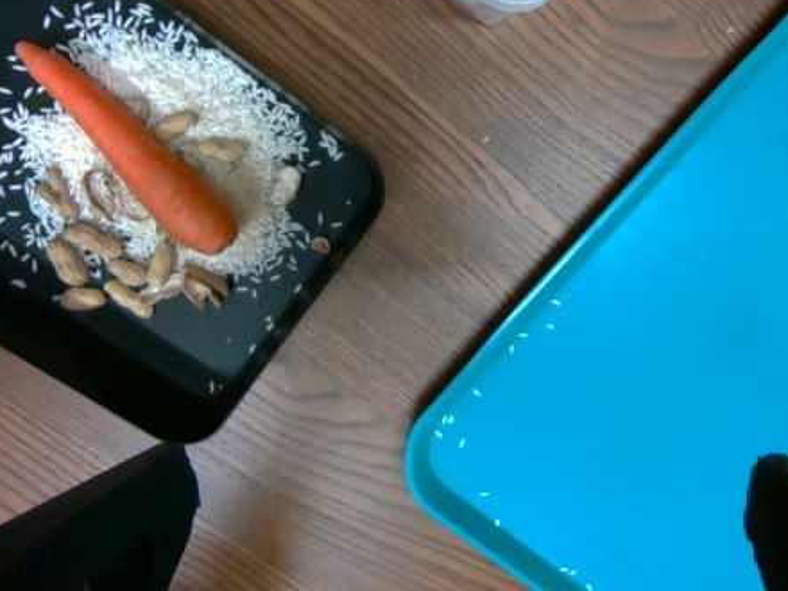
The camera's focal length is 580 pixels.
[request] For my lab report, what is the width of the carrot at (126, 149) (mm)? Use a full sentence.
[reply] The breadth of the carrot at (126, 149) is about 25 millimetres.
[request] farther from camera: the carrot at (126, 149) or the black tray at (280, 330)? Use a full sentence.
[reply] Comparing the carrot at (126, 149) with the black tray at (280, 330), the object at greater depth is the black tray.
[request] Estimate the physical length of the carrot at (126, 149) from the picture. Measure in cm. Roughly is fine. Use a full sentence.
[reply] The real-world length of the carrot at (126, 149) comes to approximately 14 centimetres.
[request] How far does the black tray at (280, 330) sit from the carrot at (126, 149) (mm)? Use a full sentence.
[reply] The Euclidean distance from the carrot at (126, 149) to the black tray at (280, 330) measures 119 millimetres.
